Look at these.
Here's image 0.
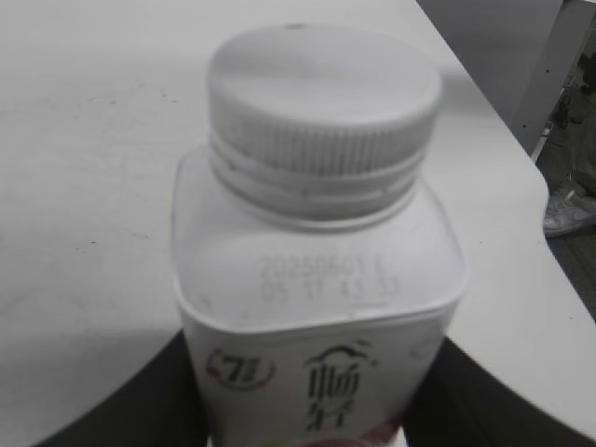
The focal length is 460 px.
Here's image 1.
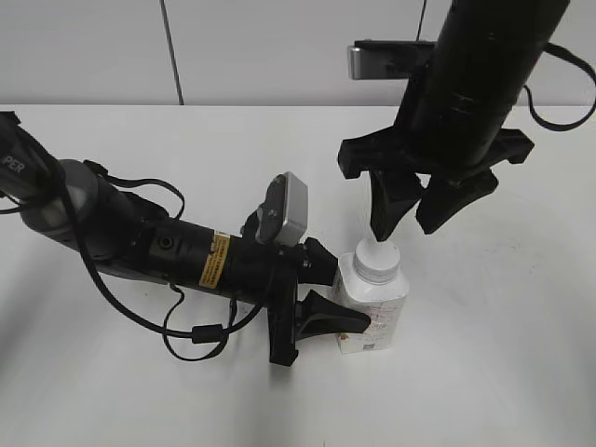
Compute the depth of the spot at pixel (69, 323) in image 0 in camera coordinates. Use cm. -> Roughly 18.3 centimeters
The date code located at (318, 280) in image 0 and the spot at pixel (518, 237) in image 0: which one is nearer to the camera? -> The date code located at (318, 280) in image 0
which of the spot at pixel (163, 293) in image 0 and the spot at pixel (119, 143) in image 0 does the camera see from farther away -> The spot at pixel (119, 143) in image 0
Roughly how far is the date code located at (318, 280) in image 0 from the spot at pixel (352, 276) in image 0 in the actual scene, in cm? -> Roughly 0.6 centimeters
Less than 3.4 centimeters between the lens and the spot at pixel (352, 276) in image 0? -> No
